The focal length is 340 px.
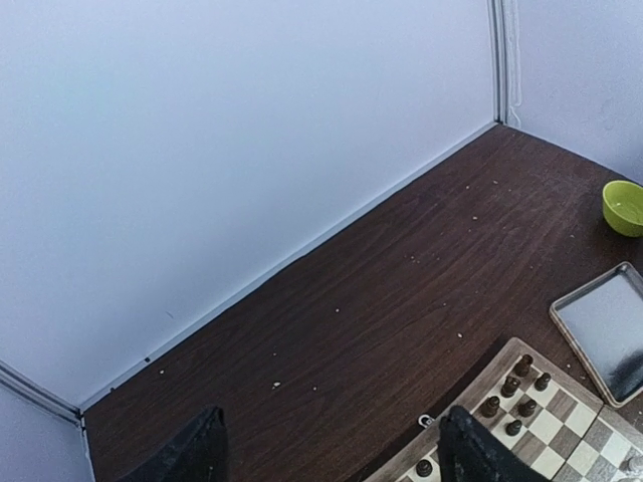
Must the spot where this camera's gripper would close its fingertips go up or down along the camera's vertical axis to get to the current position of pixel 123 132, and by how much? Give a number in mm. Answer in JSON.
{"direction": "up", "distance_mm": 203}

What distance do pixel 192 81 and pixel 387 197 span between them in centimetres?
40.4

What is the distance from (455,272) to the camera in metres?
0.48

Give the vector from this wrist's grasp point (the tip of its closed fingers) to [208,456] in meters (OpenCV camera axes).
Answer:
(-0.035, 0.003, -0.016)

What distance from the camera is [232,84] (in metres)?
0.41

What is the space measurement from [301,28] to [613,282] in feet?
1.93

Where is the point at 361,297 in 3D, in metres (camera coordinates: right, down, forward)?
(0.045, 0.069, 0.495)

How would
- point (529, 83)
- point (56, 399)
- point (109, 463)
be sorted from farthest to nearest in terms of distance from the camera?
point (529, 83), point (56, 399), point (109, 463)

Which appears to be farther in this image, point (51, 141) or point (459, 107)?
point (459, 107)

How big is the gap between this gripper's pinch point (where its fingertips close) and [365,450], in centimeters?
30.7

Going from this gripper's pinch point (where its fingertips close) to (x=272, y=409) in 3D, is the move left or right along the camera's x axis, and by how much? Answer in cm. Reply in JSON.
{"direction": "left", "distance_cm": 7.7}

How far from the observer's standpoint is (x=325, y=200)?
59.6 cm

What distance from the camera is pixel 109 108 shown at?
1.083 ft

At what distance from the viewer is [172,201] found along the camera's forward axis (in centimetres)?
44.1

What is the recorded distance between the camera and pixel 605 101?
50.5cm

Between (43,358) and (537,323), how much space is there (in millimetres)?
760

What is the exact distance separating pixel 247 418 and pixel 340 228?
0.36 m

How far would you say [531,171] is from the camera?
58.3 cm

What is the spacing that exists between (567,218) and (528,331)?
240 mm

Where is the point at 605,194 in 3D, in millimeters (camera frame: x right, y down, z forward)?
(457, -95, 431)

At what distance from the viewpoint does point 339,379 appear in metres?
0.41

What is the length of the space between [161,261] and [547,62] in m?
0.87

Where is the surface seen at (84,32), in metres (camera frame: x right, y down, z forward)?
(-0.285, -0.253, 0.264)

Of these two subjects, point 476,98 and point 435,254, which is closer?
point 435,254

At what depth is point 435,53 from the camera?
56.5 cm

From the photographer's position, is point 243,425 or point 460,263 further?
point 460,263

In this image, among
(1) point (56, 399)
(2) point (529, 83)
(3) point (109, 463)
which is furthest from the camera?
(2) point (529, 83)
